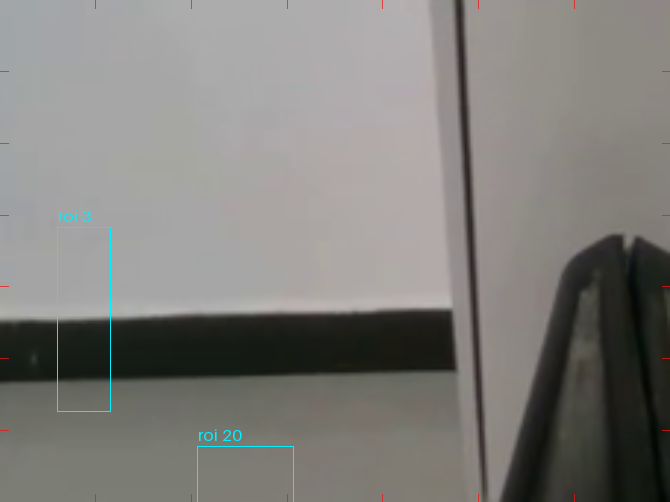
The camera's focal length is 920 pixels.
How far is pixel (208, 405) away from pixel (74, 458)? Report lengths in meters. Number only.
0.109

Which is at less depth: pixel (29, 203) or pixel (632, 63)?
pixel (632, 63)

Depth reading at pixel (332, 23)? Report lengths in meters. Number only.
0.626

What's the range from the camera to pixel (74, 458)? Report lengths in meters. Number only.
0.794

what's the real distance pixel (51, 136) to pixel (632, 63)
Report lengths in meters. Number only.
0.482

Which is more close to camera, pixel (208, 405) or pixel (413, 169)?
pixel (413, 169)

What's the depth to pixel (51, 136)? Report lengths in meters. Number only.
0.710

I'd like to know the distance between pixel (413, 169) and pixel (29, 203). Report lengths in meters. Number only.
0.286

